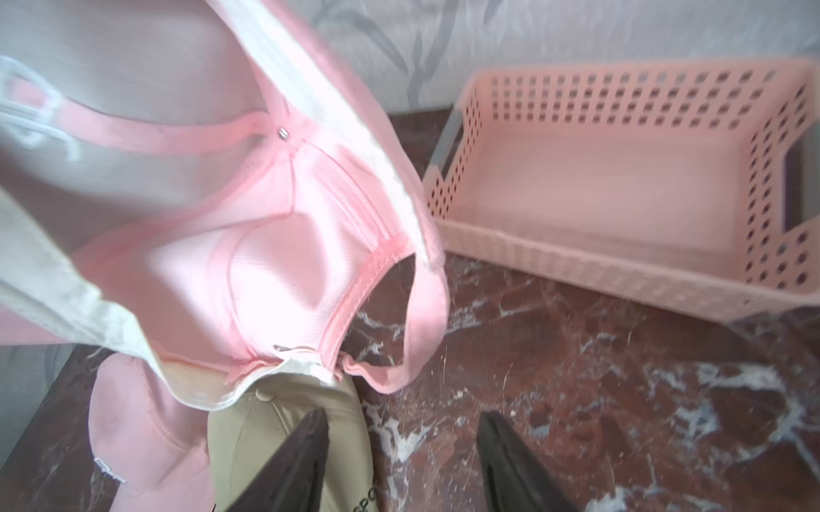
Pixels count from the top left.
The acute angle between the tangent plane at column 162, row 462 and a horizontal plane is 64 degrees.
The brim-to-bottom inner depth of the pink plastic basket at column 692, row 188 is 7.3 centimeters.
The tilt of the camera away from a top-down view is 32 degrees.
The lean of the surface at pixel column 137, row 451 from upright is 50 degrees.
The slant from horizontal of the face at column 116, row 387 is 15 degrees.
